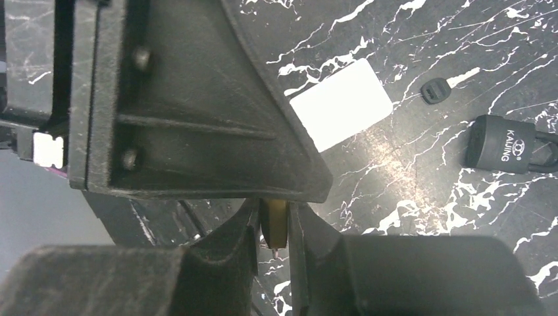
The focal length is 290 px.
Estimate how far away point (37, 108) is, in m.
0.072
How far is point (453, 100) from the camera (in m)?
0.316
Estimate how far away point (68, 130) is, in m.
0.076
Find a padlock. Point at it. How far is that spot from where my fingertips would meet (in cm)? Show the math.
Where the fingertips would meet: at (264, 194), depth ≈ 14.9 cm
Padlock: at (503, 138), depth ≈ 28.2 cm
Ahead = object depth - fingertip depth = 28.2 - 14.9 = 13.3 cm
Right of the fingertips ≈ 23.1 cm
Down from the fingertips ≈ -4.0 cm
Straight-line distance = sqrt(ahead^2 + right^2 + down^2) = sqrt(13.3^2 + 23.1^2 + (-4.0)^2) = 27.0 cm
